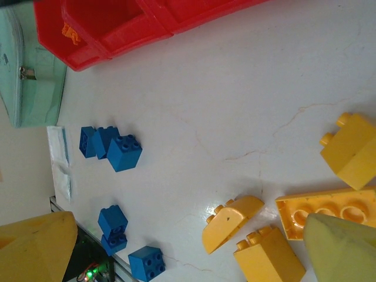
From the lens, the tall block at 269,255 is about 170 millimeters away.
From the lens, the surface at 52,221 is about 81 millimeters away.
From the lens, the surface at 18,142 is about 651 millimeters away.
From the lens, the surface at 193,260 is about 276 millimeters away.
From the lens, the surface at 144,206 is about 338 millimeters away.
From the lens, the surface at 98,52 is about 293 millimeters away.
